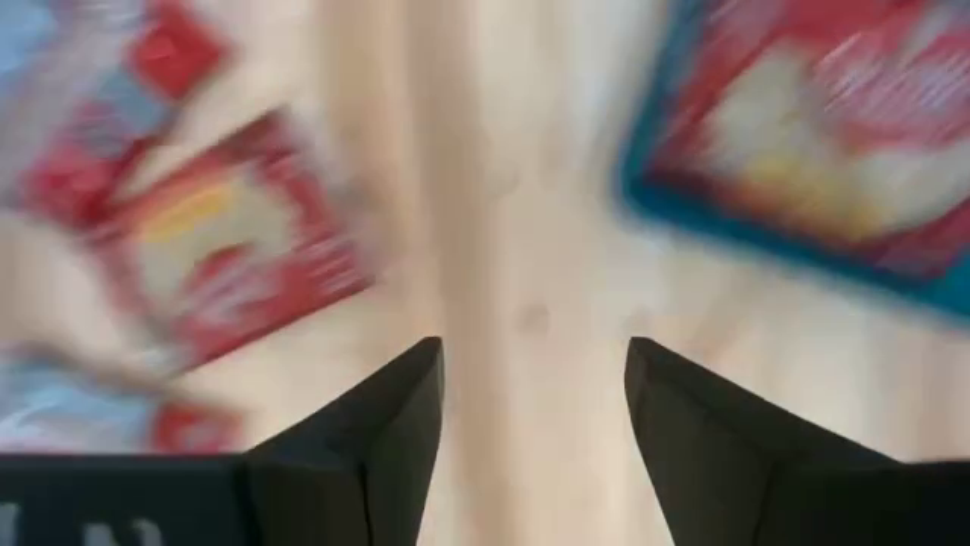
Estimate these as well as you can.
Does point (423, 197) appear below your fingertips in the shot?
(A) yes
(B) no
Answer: (B) no
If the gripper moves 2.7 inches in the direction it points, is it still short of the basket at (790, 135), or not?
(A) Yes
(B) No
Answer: (A) Yes
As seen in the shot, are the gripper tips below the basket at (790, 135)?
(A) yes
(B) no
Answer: (A) yes
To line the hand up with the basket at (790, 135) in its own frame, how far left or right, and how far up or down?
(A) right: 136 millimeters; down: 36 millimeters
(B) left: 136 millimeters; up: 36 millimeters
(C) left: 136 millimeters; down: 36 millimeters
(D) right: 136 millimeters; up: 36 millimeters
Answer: (D) right: 136 millimeters; up: 36 millimeters
